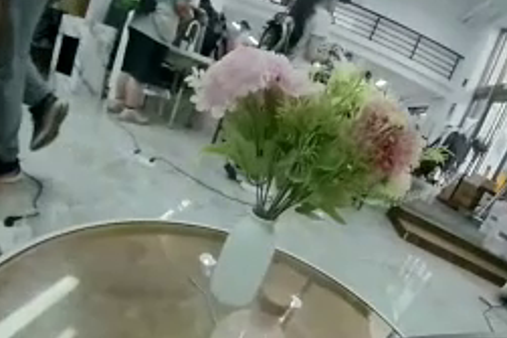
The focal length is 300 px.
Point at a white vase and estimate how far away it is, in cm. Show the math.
Pixel: (251, 243)
Edges: (221, 251), (268, 270)
Size in pixels = sqrt((268 - 221)**2 + (270 - 251)**2) = 51 px
True size ~ 6.0 cm
Depth = focal length * true size / size in pixels = 300 * 6.0 / 51 = 35.3 cm
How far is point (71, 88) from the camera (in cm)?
268.0
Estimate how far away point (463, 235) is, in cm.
288.0
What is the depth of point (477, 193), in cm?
408.2
